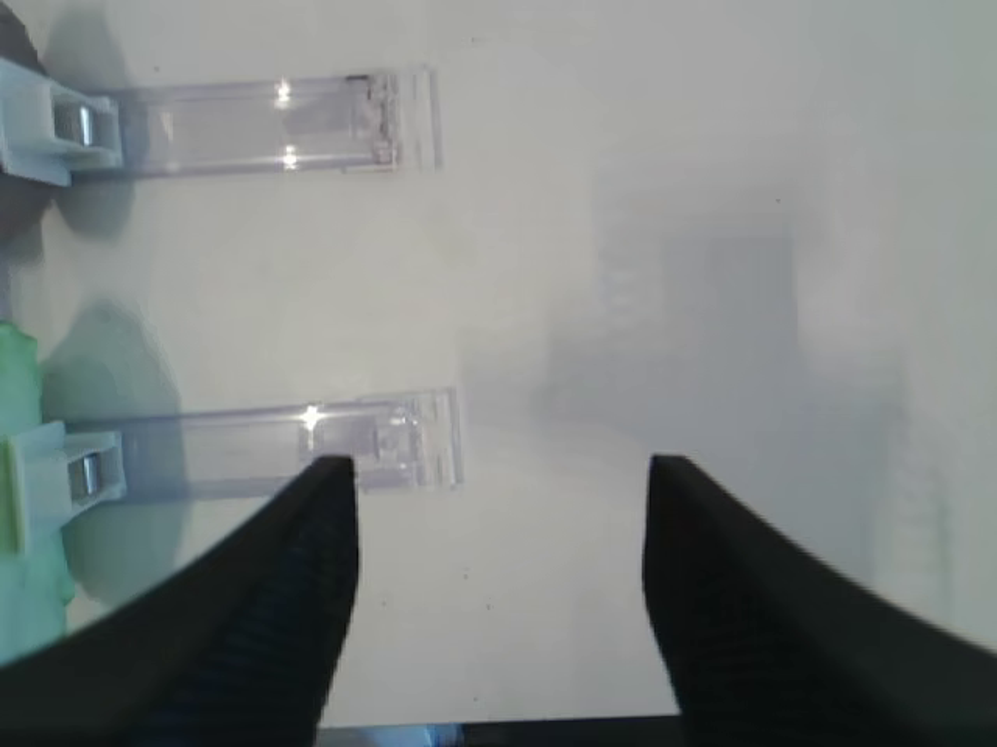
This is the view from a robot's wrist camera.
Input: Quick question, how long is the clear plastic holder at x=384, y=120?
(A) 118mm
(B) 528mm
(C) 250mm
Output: A
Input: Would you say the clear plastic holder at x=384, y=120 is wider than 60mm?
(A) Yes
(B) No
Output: B
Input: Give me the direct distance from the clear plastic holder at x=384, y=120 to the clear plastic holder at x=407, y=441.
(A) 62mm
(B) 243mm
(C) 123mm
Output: C
